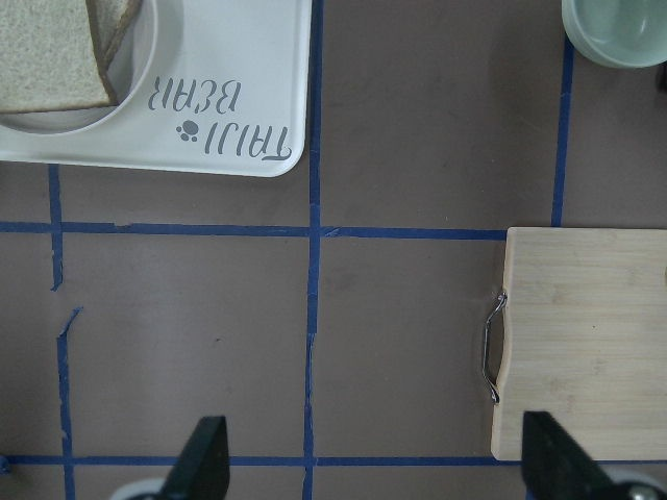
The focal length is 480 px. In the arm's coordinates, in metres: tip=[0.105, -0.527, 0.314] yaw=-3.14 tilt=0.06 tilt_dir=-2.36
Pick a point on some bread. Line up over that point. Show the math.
Bread: pixel (52, 72)
Spot straight below the gripper: (336, 285)
Gap right in the image ≈ -0.237 m
Gap up in the image ≈ 0.194 m
Image right, in the arm's axes = (cos(yaw), sin(yaw)) = (cos(-3.14), sin(-3.14)) = (-1.000, -0.002)
Image up, in the arm's axes = (-sin(yaw), cos(yaw)) = (0.002, -1.000)
Move = gap right · image right + gap up · image up = -0.237 · (-1.000, -0.002) + 0.194 · (0.002, -1.000) = (0.237, -0.194) m
Target = tip + move = (0.105, -0.527) + (0.237, -0.194) = (0.342, -0.721) m
Distance to move = √(0.237² + (-0.194)²) = 0.306 m
Lined up already (within 0.02 m)? 0.306 ≥ 0.02, so no
